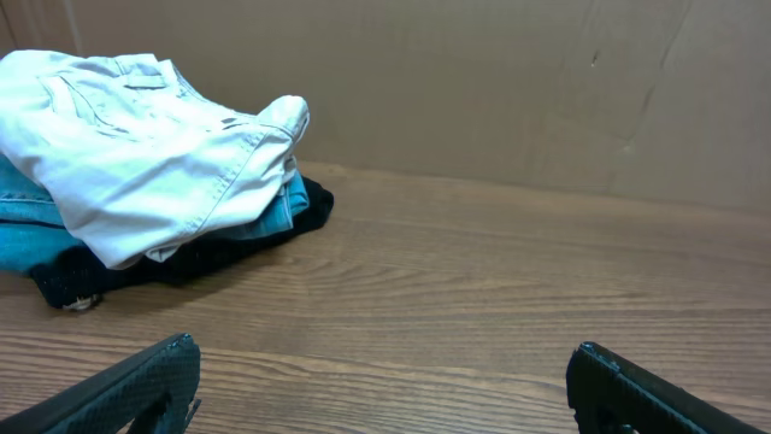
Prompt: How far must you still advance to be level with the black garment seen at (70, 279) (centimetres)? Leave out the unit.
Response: 17.5

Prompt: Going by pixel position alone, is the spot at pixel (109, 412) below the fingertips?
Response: yes

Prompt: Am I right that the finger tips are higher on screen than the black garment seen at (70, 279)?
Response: no

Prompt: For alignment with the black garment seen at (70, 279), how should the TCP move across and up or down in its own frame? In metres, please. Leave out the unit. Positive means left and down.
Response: 0.243, 0.100

